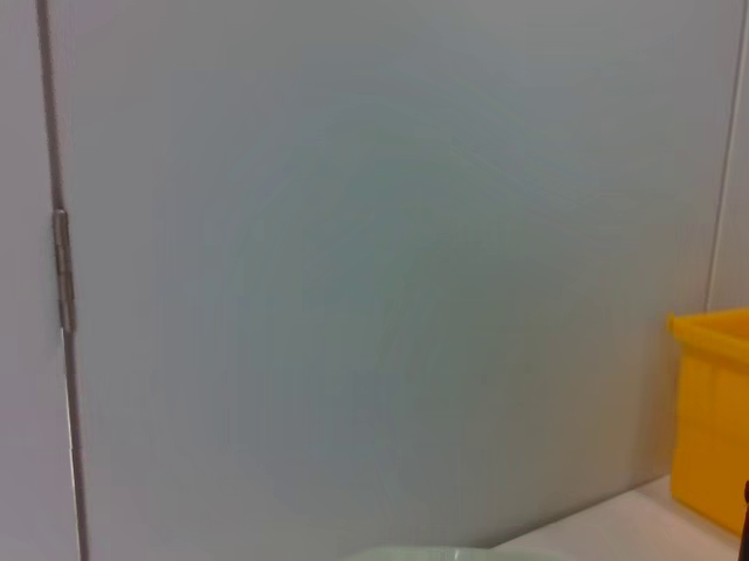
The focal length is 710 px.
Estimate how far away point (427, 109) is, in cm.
32.8
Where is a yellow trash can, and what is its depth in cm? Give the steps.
Pixel: (710, 455)
Edges: (708, 313), (708, 517)
Size in pixels = 517 − 313 = 204 px
True size ≈ 12.5 cm
Depth = focal length × true size ÷ size in pixels = 710 × 12.5 ÷ 204 = 43.5 cm
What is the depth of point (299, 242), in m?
0.307
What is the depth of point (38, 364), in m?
0.263
